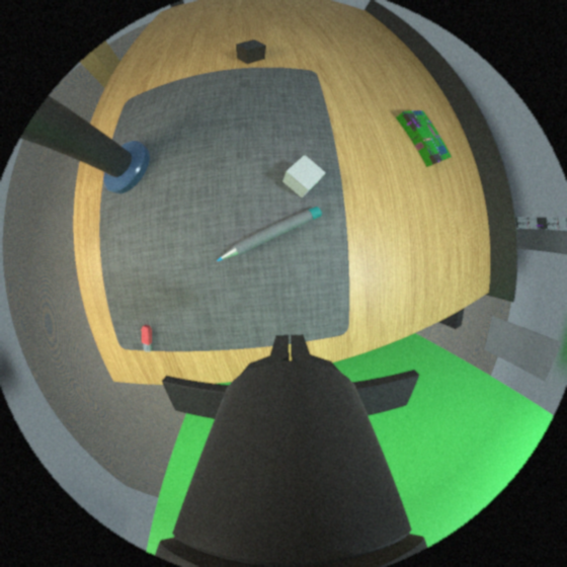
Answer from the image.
1. How far away from the viewer does the block at 303,175 sit (cm)? Leave out the unit.
19.6
2. How far away from the viewer does point 363,257 sit (cm)? Leave out the unit.
26.0
3. How far away from the viewer does point 189,126 sit (cm)? Leave out the unit.
19.1
4. How far away from the viewer does the plug at 147,337 sit (cm)? Leave out the unit.
22.2
5. How far away from the viewer does the marker at 272,232 sit (cm)? Leave out the unit.
22.2
6. How far away from the viewer does the box at 423,137 sit (cm)? Leave out the unit.
20.8
7. What depth would a depth sensor at the camera report for point 391,170 (cm)? Leave out the unit.
24.4
